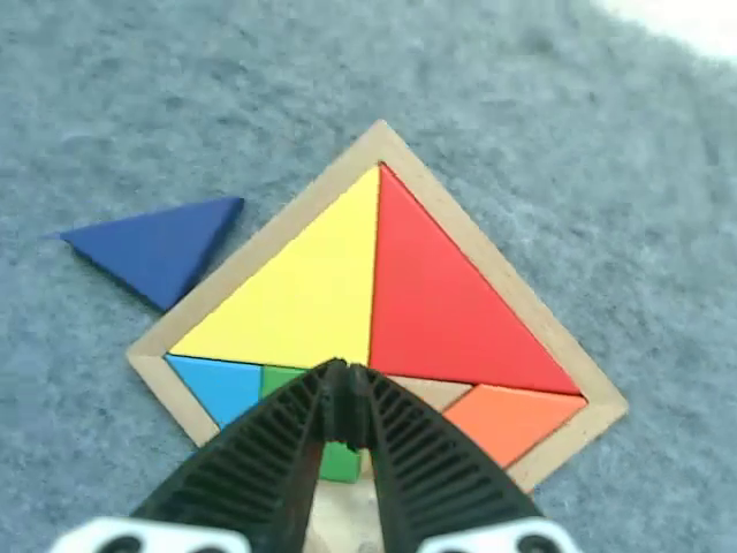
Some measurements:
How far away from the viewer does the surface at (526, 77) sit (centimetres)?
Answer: I'd say 17.7 cm.
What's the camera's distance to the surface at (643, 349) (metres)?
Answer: The depth is 0.176 m.
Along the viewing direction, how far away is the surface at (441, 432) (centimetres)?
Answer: Depth: 10.0 cm.
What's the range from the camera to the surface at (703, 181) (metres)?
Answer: Roughly 0.174 m from the viewpoint.
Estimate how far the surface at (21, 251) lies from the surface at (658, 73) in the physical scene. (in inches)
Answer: Roughly 9.1 in.
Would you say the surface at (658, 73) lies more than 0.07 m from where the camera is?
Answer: Yes
